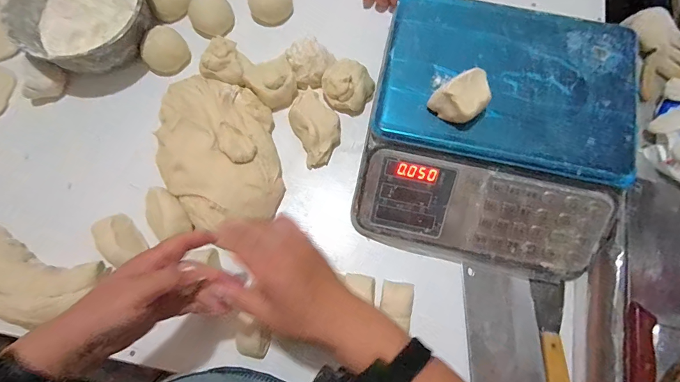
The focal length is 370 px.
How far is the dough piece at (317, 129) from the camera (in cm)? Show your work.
Edges: (299, 91), (328, 163)
True span ≈ 11.5 cm
Span in pixels = √((328 - 299)² + (163 - 91)²) = 78 px
Distance = focal length × true span / span in pixels = 370 × 11.5 / 78 = 54.6 cm
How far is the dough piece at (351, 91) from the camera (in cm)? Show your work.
Edges: (349, 58), (349, 115)
True span ≈ 8.7 cm
Span in pixels = 115 - 58 = 57 px
Distance = focal length × true span / span in pixels = 370 × 8.7 / 57 = 56.5 cm
